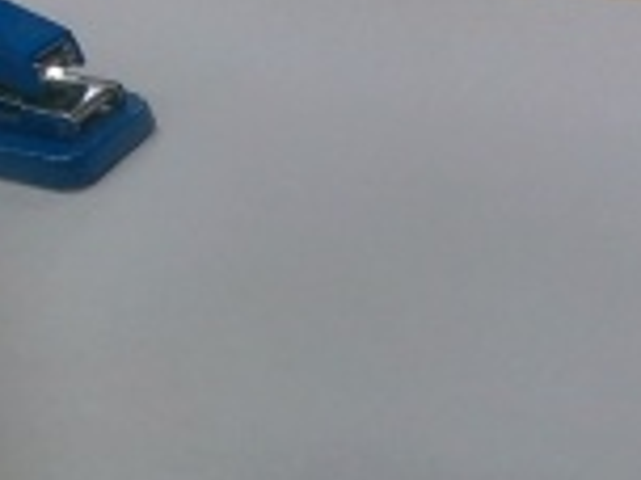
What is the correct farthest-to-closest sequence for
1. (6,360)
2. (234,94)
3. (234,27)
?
(234,27)
(234,94)
(6,360)

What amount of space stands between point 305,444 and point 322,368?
0.023 m

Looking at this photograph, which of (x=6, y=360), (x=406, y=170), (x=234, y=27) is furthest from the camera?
(x=234, y=27)

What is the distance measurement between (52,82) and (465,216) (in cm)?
13.4

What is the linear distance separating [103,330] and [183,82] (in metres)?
0.137

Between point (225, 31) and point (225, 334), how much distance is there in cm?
18.3

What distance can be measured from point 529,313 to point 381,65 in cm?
14.5

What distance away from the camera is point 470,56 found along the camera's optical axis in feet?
1.133

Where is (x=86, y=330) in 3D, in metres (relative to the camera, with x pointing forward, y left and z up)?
(0.224, 0.058, -0.022)

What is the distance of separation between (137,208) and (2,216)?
4.0cm

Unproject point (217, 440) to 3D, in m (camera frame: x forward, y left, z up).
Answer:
(0.195, 0.022, -0.043)

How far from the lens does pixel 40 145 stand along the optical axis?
276mm

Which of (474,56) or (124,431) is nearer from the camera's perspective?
(124,431)

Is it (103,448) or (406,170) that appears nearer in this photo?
(103,448)

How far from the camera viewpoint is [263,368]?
0.697 feet

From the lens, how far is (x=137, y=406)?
0.203 metres

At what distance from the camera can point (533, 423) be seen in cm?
19.8

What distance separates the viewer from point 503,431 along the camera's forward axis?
0.644ft

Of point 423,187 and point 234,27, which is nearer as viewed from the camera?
point 423,187

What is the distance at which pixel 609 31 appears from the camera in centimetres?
36.4

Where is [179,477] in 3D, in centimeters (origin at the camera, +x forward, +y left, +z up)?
(18.7, 2.9, -4.9)

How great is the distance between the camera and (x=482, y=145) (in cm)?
29.3

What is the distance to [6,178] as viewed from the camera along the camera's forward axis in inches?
11.00
